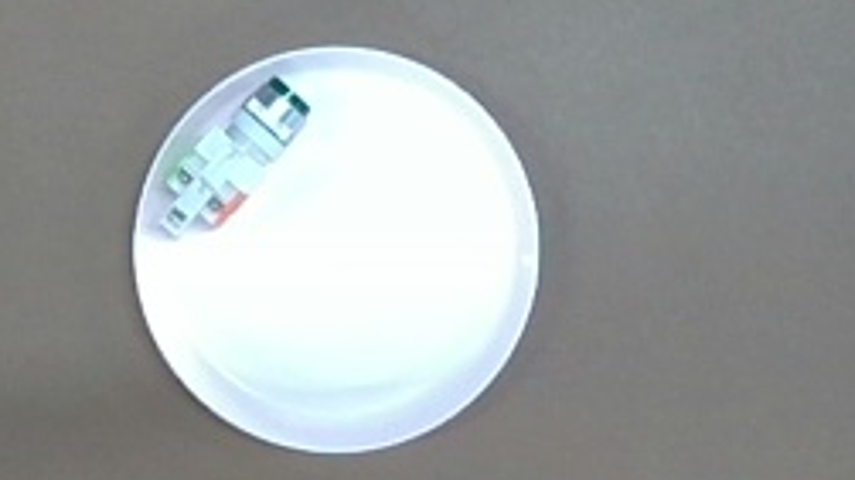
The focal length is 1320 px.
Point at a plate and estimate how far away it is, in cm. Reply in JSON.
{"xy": [338, 321], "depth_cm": 61.7}
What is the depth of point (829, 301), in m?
0.616
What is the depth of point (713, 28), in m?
0.602
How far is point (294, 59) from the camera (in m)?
0.589
